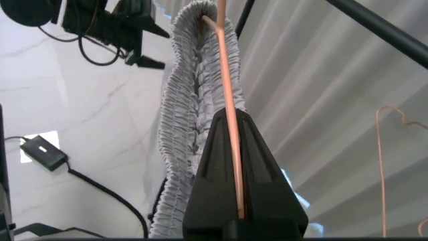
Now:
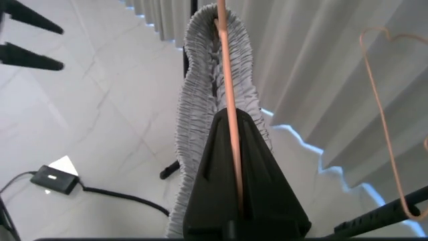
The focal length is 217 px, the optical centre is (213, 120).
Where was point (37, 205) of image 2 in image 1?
[18, 172]
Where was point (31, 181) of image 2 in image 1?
[21, 146]
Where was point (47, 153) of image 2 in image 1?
[43, 125]
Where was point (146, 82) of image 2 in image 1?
[161, 87]
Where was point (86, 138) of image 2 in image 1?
[88, 122]
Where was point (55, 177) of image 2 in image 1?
[46, 150]
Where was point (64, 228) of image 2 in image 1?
[36, 204]
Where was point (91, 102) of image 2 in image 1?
[104, 89]
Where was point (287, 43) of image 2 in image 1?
[304, 93]
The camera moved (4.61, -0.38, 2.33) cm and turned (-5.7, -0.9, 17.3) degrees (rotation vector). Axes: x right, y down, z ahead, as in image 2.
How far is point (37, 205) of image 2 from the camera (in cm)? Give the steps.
Match in image 1: (18, 172)
Lens distortion: small
Without the rotation = (18, 172) rotated by (5.7, 0.9, -17.3) degrees = (50, 202)
Shift in x = 50 - 37 = 13 px
Pixels from centre = 50 - 213 = -163 px
Depth = (focal length · move right - pixels from centre · move ahead) / shift = (217 · 4.61 - (-163) · 2.33) / 13 = (1000.37 - (-379.79)) / 13 = 1380.16 / 13 = 106.2 cm
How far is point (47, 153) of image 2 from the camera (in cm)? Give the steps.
Match in image 1: (43, 125)
Lens distortion: small
Without the rotation = (43, 125) rotated by (5.7, 0.9, -17.3) degrees = (56, 153)
Shift in x = 56 - 47 = 9 px, too small to triangulate
Estimated depth ≈ 122.6 cm
